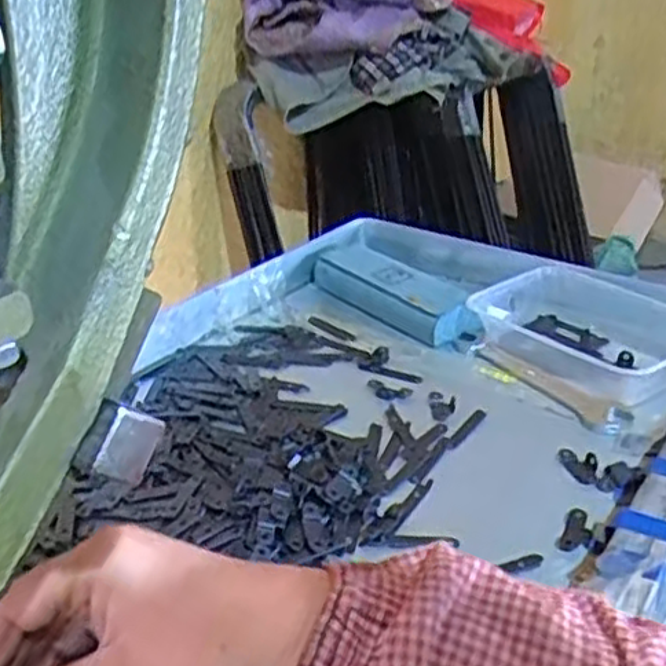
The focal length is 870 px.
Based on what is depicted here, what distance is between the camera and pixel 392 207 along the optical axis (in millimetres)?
1736

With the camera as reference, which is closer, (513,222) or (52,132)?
(52,132)

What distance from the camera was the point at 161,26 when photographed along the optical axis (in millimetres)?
227

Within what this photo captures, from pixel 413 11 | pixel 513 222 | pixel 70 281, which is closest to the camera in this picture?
pixel 70 281

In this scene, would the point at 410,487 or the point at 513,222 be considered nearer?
the point at 410,487

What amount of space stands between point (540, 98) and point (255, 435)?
4.053 ft

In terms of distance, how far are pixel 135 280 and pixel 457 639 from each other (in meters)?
0.179

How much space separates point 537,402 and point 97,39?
447 millimetres

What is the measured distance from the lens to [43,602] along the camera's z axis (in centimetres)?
31.9

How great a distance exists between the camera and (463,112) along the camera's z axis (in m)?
1.539

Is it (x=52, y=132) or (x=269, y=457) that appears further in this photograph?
(x=269, y=457)

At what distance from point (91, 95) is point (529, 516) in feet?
1.183

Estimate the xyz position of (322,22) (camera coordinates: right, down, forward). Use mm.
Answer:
(-18, -529, 1472)

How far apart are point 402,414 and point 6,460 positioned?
0.387 meters

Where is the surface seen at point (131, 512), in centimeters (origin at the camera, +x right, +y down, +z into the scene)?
(-11.3, 10.1, 48.5)

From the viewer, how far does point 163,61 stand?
0.749ft

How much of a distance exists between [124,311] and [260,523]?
26.2cm

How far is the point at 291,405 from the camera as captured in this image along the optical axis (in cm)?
60.1

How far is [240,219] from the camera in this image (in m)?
1.647

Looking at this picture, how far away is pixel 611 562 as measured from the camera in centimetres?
43.1

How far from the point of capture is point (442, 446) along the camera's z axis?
56.3 cm

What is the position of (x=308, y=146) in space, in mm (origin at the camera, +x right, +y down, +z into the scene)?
(-48, -371, 1720)

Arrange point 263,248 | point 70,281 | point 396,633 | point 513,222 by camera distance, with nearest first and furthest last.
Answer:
1. point 70,281
2. point 396,633
3. point 263,248
4. point 513,222
